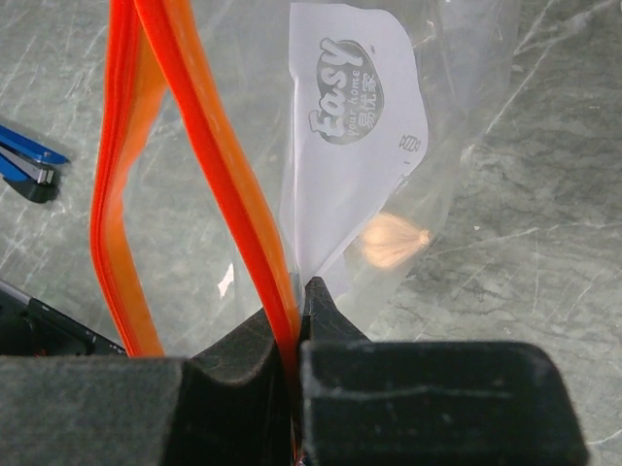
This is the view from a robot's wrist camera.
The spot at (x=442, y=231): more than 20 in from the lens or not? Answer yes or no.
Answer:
No.
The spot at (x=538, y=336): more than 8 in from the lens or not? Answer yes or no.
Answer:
Yes.
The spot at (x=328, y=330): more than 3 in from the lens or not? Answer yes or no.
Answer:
Yes.
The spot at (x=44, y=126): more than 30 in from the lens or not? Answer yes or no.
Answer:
No.
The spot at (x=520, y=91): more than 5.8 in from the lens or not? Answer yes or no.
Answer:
Yes.
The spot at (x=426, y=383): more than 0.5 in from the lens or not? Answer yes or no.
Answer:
Yes.
